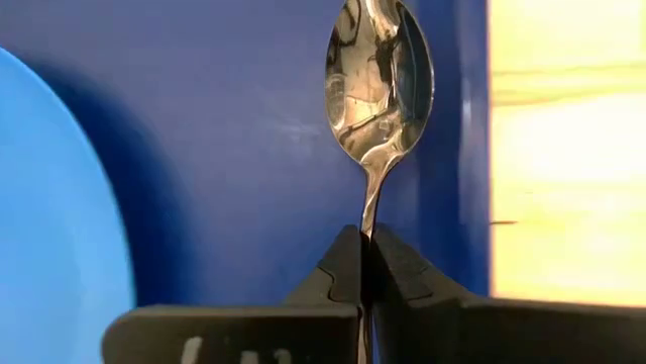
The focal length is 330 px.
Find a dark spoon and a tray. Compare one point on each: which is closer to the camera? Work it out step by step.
Dark spoon: at (379, 81), depth: about 10.1 cm
Tray: at (444, 212), depth: about 12.2 cm
Compare the depths: 10.1 < 12.2
Answer: dark spoon
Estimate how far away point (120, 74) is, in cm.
15.8
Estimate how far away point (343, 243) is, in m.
0.09
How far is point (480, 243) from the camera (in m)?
0.12
